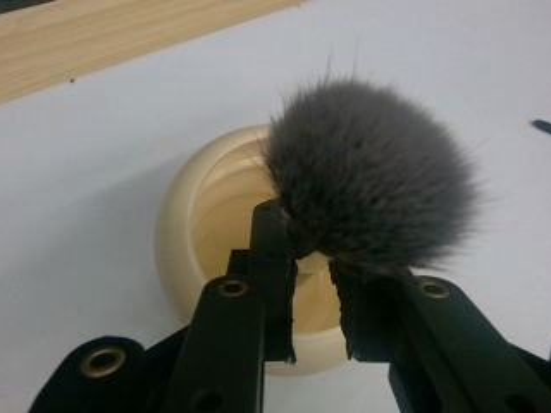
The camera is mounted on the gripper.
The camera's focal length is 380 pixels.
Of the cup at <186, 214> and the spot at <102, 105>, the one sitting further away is the spot at <102, 105>.
